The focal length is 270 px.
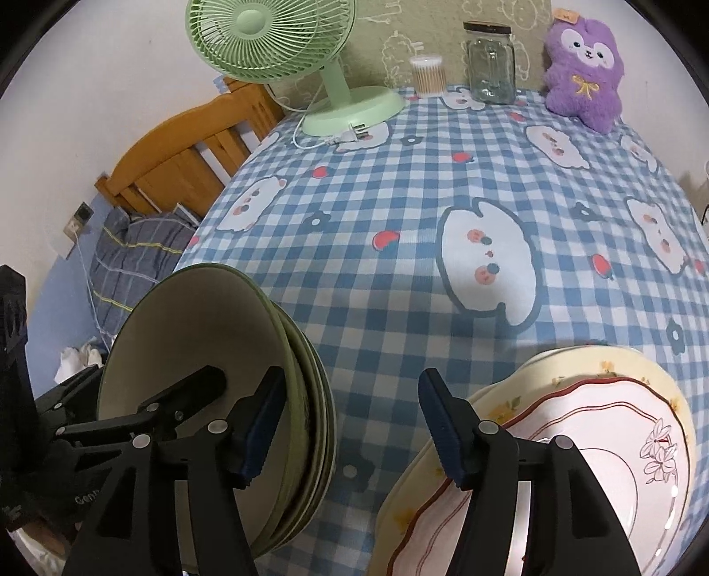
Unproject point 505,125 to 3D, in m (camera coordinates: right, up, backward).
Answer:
(0.201, 0.235, -0.258)

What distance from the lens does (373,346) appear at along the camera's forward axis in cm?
17.7

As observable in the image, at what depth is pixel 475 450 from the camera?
68 mm

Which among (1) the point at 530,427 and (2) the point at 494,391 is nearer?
(1) the point at 530,427

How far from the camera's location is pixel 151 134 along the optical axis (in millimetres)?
493

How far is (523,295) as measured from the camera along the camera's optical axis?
0.16 meters

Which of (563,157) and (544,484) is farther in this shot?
(563,157)

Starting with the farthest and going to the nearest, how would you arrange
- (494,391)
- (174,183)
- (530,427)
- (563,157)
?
(174,183)
(563,157)
(494,391)
(530,427)

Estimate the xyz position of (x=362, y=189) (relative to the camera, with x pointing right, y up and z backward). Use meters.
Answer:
(0.010, 0.116, -0.257)

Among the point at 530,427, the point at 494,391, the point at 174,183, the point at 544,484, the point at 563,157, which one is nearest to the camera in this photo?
the point at 544,484

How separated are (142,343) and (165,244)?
2.546 feet

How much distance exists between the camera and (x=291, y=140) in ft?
1.21

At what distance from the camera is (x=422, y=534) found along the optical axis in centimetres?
7.5

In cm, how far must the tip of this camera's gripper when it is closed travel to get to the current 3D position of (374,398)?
4.0

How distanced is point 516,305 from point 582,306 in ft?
0.18

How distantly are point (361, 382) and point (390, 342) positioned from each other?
0.105 ft

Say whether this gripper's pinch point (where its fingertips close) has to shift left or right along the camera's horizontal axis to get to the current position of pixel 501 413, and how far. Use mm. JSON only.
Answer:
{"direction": "right", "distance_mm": 63}

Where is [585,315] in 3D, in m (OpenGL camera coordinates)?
(0.162, -0.007, -0.138)

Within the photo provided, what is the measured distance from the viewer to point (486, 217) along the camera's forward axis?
0.20 meters

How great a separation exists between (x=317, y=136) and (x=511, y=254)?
328 mm

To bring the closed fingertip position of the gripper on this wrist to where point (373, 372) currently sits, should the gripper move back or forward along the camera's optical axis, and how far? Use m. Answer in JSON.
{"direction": "forward", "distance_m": 0.040}

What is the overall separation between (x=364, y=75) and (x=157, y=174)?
71.4cm

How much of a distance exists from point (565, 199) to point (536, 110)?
23.2 cm

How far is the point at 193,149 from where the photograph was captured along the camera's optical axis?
1.857 ft

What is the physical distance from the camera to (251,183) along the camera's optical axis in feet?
1.09

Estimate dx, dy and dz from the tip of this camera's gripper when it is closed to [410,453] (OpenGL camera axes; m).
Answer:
(0.032, -0.049, -0.010)

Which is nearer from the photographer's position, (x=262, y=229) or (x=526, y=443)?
(x=526, y=443)
